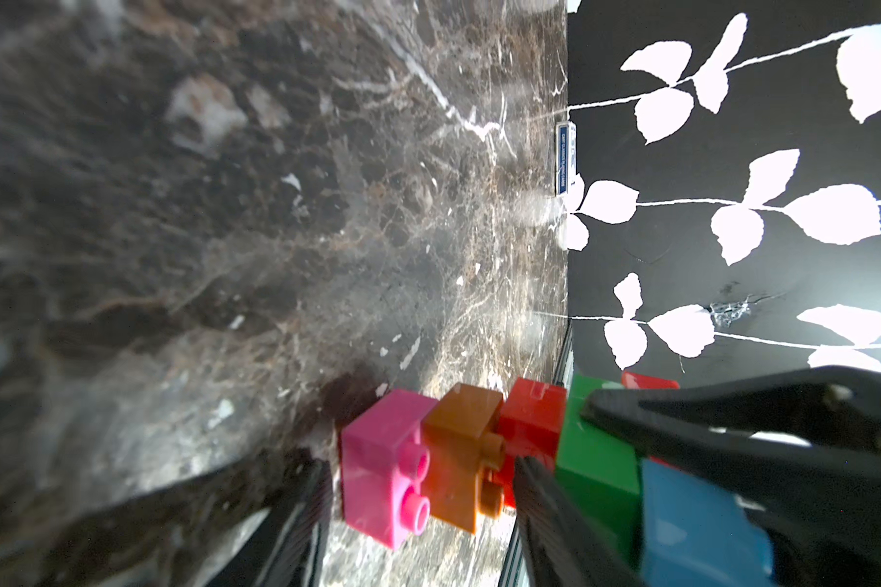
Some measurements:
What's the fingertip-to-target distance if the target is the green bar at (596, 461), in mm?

49

